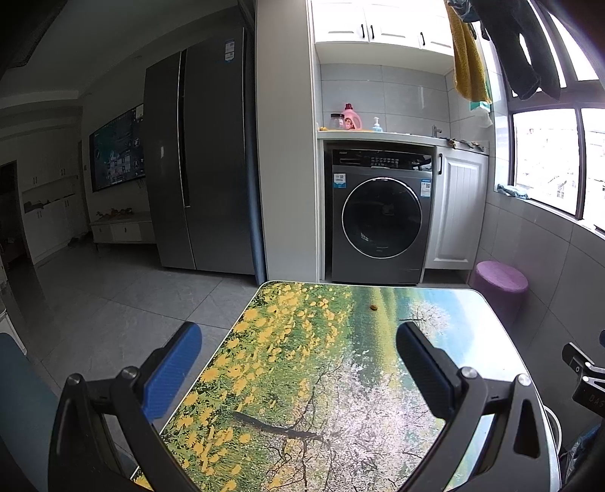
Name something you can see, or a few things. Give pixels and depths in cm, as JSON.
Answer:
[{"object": "worktop", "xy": [378, 416], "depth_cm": 24.4}, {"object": "small brown crumb-like scrap", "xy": [373, 307], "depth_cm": 47.5}, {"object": "grey tiled floor", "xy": [125, 303], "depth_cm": 131.8}]

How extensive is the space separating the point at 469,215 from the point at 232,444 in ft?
5.28

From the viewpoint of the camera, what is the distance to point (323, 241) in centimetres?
142.9

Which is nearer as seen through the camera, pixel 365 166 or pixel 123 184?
pixel 365 166

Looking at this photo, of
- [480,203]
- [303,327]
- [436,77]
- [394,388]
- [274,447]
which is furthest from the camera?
[436,77]

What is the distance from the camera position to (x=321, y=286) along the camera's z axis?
0.57 metres

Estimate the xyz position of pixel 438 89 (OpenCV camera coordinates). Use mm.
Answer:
(1204, -1437, 1351)

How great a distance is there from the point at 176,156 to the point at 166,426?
5.233 ft

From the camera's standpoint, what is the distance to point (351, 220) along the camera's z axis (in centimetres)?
131.8

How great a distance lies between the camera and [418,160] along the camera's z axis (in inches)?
44.16

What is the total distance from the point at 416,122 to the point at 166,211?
2124 millimetres

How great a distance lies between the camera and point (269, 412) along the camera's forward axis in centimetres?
26.4

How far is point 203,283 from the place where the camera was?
5.169 ft

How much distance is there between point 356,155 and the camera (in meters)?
1.18

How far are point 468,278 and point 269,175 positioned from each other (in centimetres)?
151.3

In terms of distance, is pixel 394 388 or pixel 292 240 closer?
pixel 394 388

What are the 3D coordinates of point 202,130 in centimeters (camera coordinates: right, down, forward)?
(-62.1, -80.1, 124.0)

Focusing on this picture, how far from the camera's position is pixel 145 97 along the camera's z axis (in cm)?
119.3
